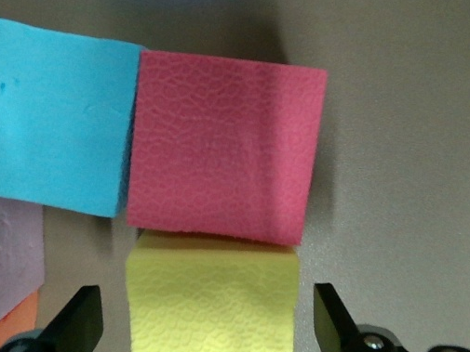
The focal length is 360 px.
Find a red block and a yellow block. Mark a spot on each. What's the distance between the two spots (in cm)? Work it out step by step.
Red block: at (225, 153), depth ≈ 11.8 cm
Yellow block: at (211, 311), depth ≈ 12.1 cm
Gap across the image ≈ 5.4 cm
Depth gap = 12.1 − 11.8 = 0.3 cm
Total distance = √(gap across the image² + depth gap²) = √(5.4² + 0.3²) = 5.4 cm
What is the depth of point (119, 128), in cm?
11.8
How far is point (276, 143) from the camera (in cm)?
11.7
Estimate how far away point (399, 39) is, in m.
0.171
